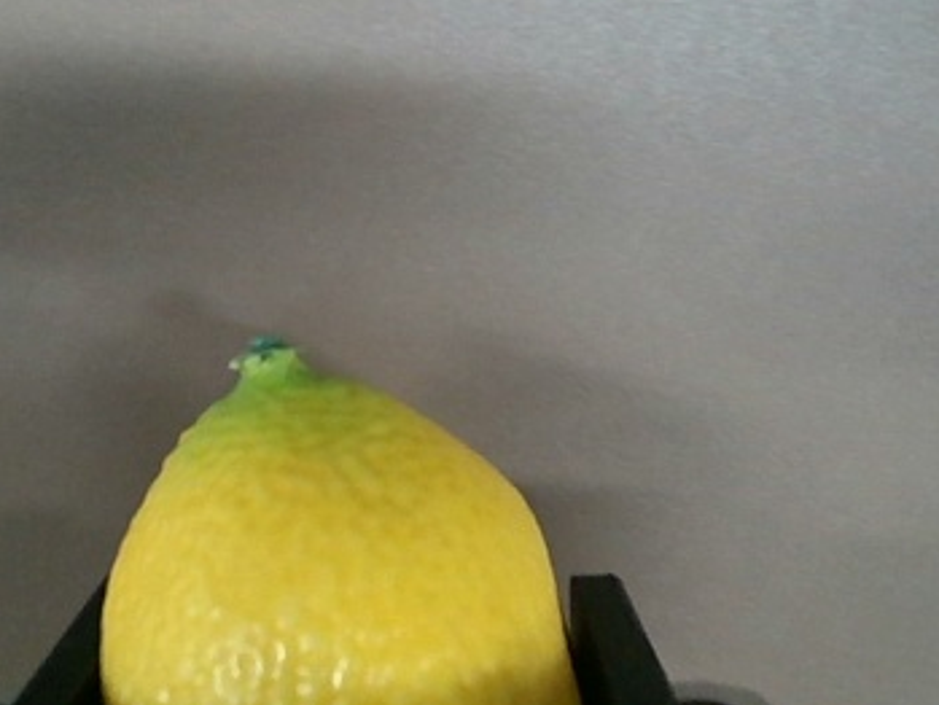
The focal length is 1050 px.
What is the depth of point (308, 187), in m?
0.17
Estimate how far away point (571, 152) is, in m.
0.17
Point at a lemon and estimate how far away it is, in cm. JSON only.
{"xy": [334, 665], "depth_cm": 10.5}
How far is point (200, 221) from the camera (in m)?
0.18
